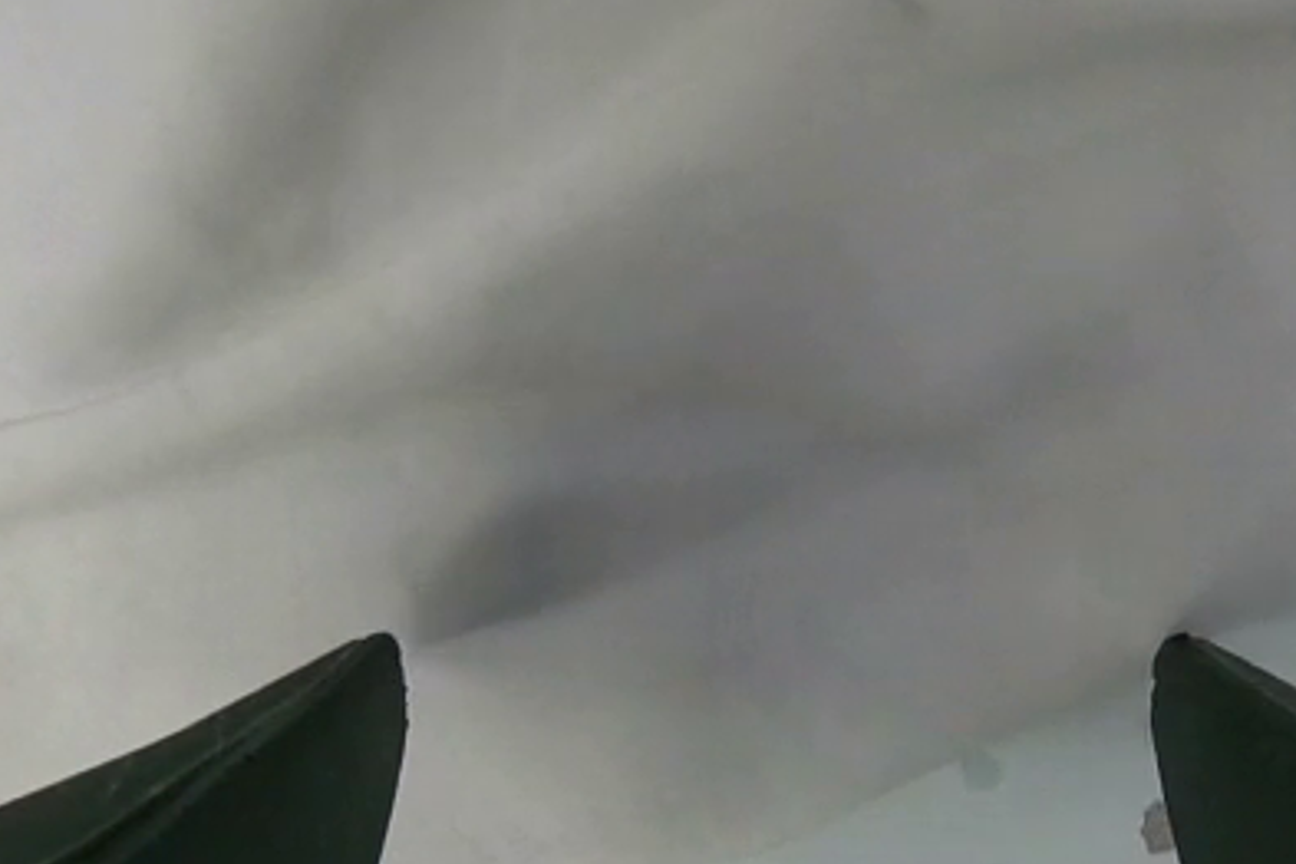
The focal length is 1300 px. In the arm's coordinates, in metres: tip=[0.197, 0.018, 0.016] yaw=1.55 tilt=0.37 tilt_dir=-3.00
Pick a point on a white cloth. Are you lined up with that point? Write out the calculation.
White cloth: at (766, 229)
Spot straight below the gripper: (782, 617)
Offset right in the picture ≈ -0.002 m
Offset up in the picture ≈ 0.049 m
Picture right, in the arm's axes = (cos(yaw), sin(yaw)) = (cos(1.55), sin(1.55)) = (0.021, 1.000)
Picture up, in the arm's axes = (-sin(yaw), cos(yaw)) = (-1.000, 0.021)
Move = offset right × picture right + offset up × picture up = -0.002 × (0.021, 1.000) + 0.049 × (-1.000, 0.021) = (-0.049, -0.001) m
Target = tip + move = (0.197, 0.018) + (-0.049, -0.001) = (0.148, 0.017) m
Length of the move = √((-0.049)² + (-0.001)²) = 0.049 m
Lined up (within 0.02 m)? 0.049 ≥ 0.02, so no
